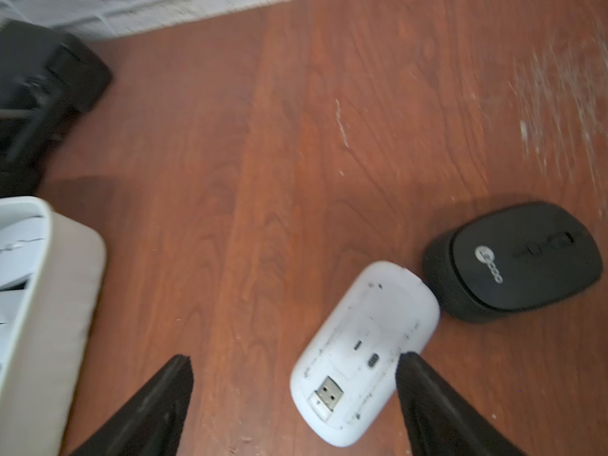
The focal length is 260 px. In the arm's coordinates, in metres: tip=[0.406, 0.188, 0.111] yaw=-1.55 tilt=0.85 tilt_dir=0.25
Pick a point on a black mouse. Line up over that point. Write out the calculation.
Black mouse: pixel (511, 260)
Where the gripper would land: (326, 351)
Gap right in the image ≈ 0.114 m
Gap up in the image ≈ 0.050 m
Image right, in the arm's axes = (cos(yaw), sin(yaw)) = (cos(-1.55), sin(-1.55)) = (0.021, -1.000)
Image up, in the arm's axes = (-sin(yaw), cos(yaw)) = (1.000, 0.021)
Move = gap right × image right + gap up × image up = 0.114 × (0.021, -1.000) + 0.050 × (1.000, 0.021) = (0.052, -0.113) m
Goal = tip + move = (0.406, 0.188) + (0.052, -0.113) = (0.458, 0.075) m
Length of the move = √(0.052² + (-0.113)²) = 0.124 m
Lined up to begin with (within 0.02 m)? 0.124 ≥ 0.02, so no
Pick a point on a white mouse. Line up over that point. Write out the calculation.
White mouse: pixel (365, 355)
Where the gripper would land: (326, 351)
Gap right in the image ≈ 0.025 m
Gap up in the image ≈ -0.002 m
Image right, in the arm's axes = (cos(yaw), sin(yaw)) = (cos(-1.55), sin(-1.55)) = (0.021, -1.000)
Image up, in the arm's axes = (-sin(yaw), cos(yaw)) = (1.000, 0.021)
Move = gap right × image right + gap up × image up = 0.025 × (0.021, -1.000) + (-0.002) × (1.000, 0.021) = (-0.001, -0.025) m
Goal = tip + move = (0.406, 0.188) + (-0.001, -0.025) = (0.405, 0.163) m
Length of the move = √((-0.001)² + (-0.025)²) = 0.025 m
Lined up to begin with (within 0.02 m)? 0.025 ≥ 0.02, so no
